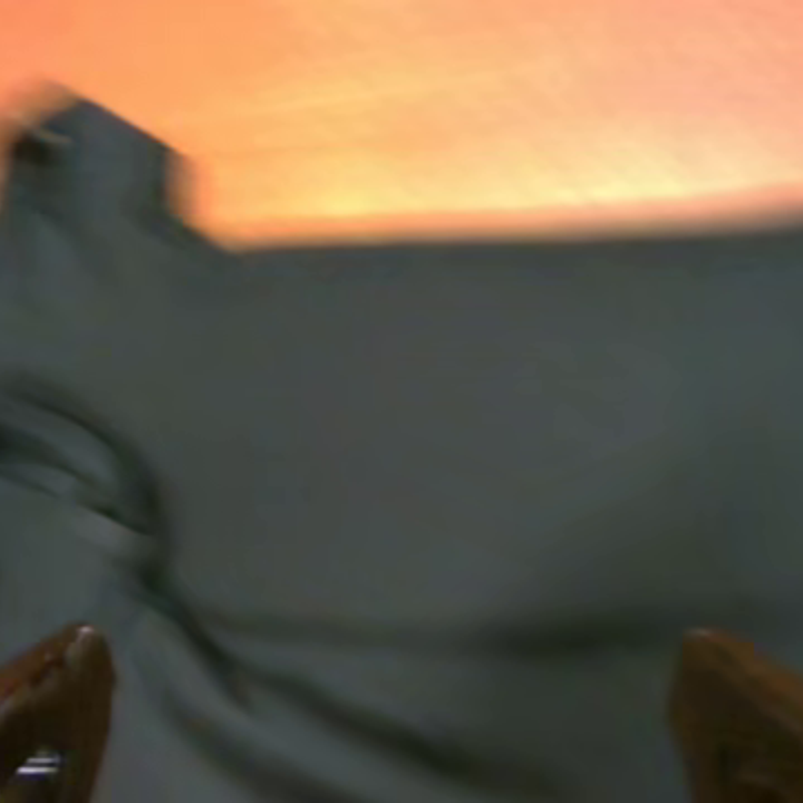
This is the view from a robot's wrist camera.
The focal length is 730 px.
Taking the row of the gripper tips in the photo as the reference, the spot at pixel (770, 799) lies below it.
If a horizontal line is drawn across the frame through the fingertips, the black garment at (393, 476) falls above it.
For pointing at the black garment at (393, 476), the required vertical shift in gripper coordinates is down.
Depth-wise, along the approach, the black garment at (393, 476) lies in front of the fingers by 9 in.
